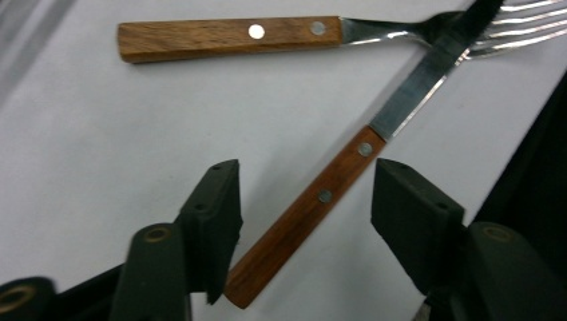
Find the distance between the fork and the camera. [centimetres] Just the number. 14.5
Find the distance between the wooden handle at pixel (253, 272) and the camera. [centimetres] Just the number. 13.1
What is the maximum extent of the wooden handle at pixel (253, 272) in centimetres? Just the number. 10.1
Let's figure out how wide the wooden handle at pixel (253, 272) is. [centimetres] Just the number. 1.4
